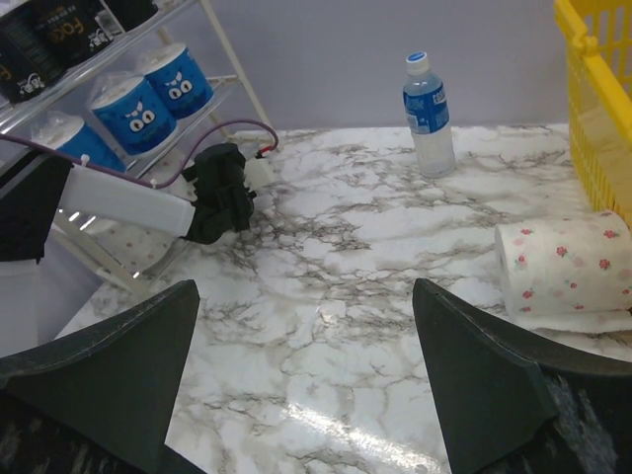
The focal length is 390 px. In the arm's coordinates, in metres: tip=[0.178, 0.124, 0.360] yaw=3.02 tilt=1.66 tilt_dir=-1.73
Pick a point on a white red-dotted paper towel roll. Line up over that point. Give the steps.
White red-dotted paper towel roll: at (565, 267)
Spot straight below the gripper: below the image
Offset right in the image ≈ 0.183 m
Offset up in the image ≈ 0.164 m
Image right, in the arm's axes = (cos(yaw), sin(yaw)) = (cos(3.02), sin(3.02)) = (-0.993, 0.121)
Image up, in the arm's axes = (-sin(yaw), cos(yaw)) = (-0.121, -0.993)
Move = offset right · image right + offset up · image up = 0.183 · (-0.993, 0.121) + 0.164 · (-0.121, -0.993) = (-0.202, -0.141) m
New position = tip + move = (0.178, 0.124) + (-0.202, -0.141) = (-0.024, -0.017) m
Length of the move = √((-0.202)² + (-0.141)²) = 0.246 m
Lined up before moving (within 0.02 m)? 0.246 ≥ 0.02, so no
